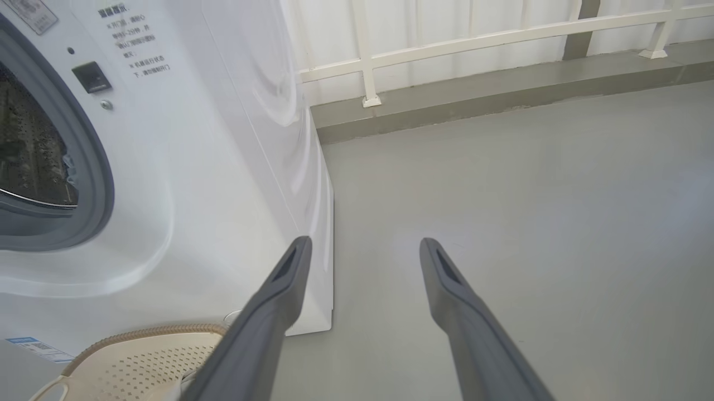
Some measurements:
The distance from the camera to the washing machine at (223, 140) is 224 mm.
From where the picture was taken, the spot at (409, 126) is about 1003 mm away.
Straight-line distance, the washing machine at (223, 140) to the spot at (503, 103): 1011 mm.
